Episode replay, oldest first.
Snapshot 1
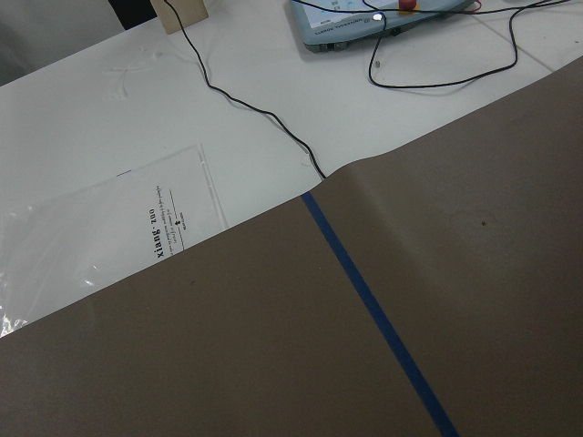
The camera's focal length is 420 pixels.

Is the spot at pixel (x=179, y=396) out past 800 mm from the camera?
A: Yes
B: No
B
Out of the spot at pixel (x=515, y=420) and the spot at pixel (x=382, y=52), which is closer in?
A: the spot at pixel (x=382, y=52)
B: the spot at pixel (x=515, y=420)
B
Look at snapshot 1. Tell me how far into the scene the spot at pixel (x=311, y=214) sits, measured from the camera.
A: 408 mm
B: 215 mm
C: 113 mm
A
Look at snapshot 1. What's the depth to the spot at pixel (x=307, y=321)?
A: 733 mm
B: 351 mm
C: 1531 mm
B
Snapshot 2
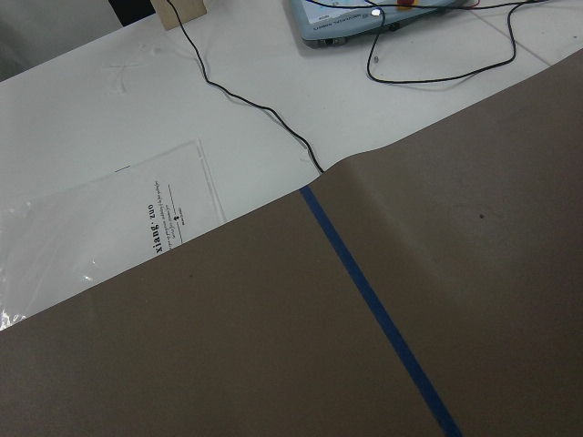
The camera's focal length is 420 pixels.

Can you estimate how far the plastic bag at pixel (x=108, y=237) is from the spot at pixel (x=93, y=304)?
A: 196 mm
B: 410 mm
A
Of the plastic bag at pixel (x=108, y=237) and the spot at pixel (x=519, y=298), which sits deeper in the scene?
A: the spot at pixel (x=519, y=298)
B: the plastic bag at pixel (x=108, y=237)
B
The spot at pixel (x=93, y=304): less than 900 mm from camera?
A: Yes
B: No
A
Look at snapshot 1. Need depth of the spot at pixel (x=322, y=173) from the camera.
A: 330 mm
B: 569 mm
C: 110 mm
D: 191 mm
B
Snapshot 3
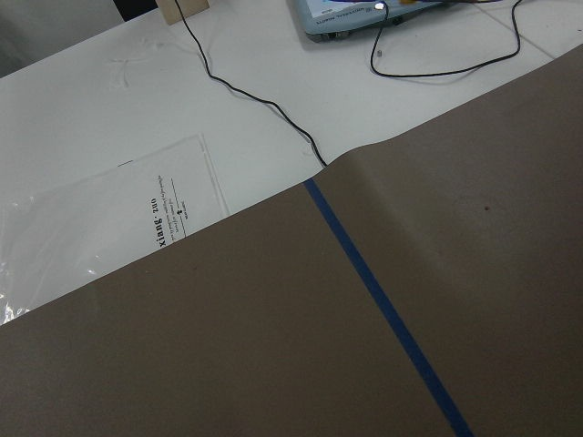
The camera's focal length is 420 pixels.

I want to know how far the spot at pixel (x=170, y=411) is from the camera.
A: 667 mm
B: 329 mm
B
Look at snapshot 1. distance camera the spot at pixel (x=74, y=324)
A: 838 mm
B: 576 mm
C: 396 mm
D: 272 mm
C
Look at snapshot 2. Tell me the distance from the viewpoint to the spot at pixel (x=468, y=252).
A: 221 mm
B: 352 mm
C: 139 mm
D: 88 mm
B
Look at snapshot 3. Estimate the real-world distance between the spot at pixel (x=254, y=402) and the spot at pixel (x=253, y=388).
11 mm
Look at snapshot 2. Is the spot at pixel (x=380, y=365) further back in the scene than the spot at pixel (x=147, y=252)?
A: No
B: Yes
A
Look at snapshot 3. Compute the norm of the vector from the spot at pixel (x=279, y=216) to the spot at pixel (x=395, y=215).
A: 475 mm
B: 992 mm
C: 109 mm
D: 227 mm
C
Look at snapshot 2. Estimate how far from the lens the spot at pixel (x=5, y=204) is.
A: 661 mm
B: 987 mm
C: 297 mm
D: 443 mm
A
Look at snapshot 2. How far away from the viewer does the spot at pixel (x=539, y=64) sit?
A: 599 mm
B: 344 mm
A
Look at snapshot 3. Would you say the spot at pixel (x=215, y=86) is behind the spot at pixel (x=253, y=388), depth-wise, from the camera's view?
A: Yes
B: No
A
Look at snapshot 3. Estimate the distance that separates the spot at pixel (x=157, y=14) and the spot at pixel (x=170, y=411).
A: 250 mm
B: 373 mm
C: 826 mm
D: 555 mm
C
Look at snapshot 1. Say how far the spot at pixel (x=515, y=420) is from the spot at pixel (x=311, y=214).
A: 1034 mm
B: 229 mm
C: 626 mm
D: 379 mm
B
